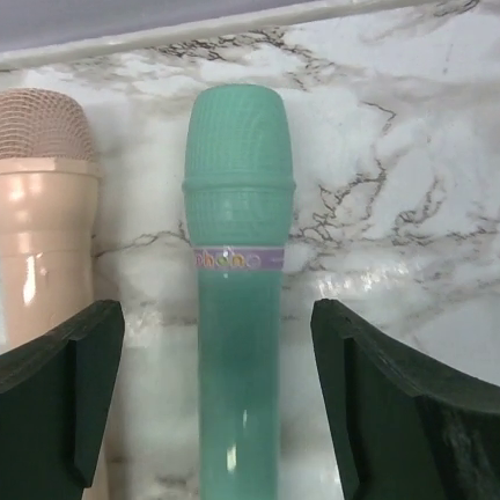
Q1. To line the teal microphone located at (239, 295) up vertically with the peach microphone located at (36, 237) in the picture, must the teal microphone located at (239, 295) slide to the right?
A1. no

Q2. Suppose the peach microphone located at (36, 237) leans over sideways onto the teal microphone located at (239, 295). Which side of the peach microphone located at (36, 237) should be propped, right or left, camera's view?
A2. right

